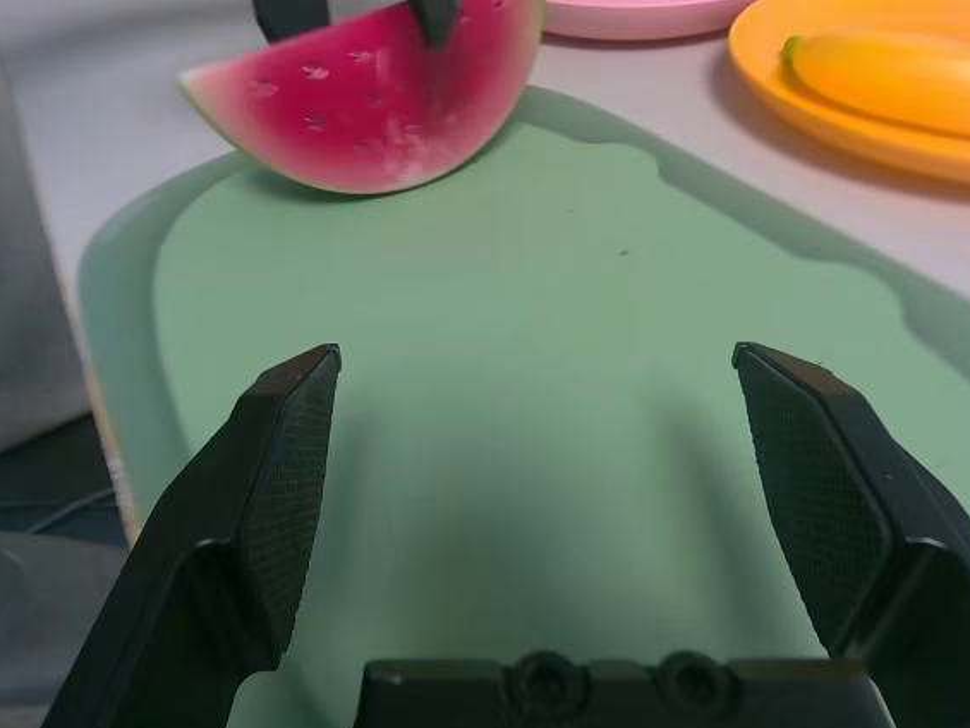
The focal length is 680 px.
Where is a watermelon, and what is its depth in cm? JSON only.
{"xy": [351, 109], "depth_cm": 23.3}
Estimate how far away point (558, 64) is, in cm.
32.6
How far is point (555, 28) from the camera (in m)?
0.336
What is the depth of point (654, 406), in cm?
17.2
